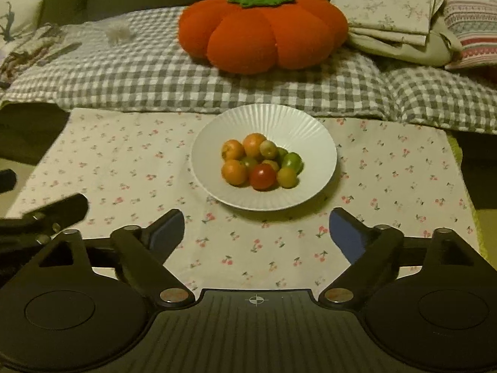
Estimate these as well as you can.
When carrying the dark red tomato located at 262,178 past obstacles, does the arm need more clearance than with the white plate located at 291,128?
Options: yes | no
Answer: no
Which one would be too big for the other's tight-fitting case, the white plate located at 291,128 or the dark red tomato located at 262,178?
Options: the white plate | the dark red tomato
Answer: the white plate
